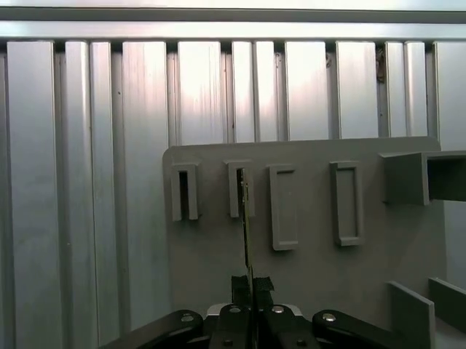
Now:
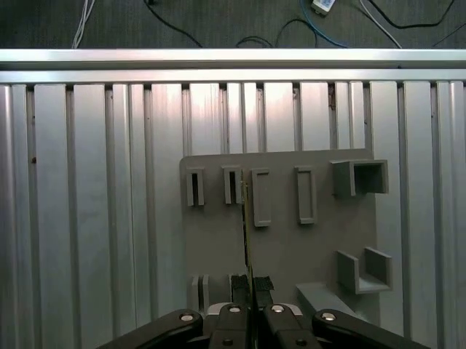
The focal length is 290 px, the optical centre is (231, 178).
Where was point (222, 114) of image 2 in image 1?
[225, 88]
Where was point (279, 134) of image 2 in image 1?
[306, 117]
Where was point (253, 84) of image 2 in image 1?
[270, 44]
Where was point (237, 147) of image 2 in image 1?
[247, 135]
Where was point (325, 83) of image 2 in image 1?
[372, 44]
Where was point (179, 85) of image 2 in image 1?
[163, 44]
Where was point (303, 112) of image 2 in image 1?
[340, 85]
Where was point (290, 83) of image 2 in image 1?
[322, 44]
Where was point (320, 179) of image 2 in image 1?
[367, 180]
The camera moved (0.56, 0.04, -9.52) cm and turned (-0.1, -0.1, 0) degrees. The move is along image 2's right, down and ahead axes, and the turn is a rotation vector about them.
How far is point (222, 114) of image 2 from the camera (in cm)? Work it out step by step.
Match in image 1: (225, 88)
Lens distortion: small
Without the rotation = (225, 88) rotated by (0.1, 0.1, 0) degrees = (226, 87)
Disparity in y = 87 - 114 = -27 px
Pixels from centre = 87 - 178 = -91 px
Depth = (focal length * move down - pixels from centre * move ahead) / disparity = (290 * 0.04 - (-91) * (-9.52)) / (-27) = (11.6 - 866.32) / (-27) = -854.72 / (-27) = 31.7 cm
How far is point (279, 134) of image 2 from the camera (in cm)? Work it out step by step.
Match in image 1: (306, 117)
Lens distortion: small
Without the rotation = (306, 117) rotated by (0.1, 0.1, 0) degrees = (307, 116)
Disparity in x = 307 - 279 = 28 px
Pixels from centre = 307 - 231 = 76 px
Depth = (focal length * move right - pixels from centre * move ahead) / disparity = (290 * 0.56 - 76 * (-9.52)) / 28 = (162.4 - (-723.52)) / 28 = 885.92 / 28 = 31.6 cm
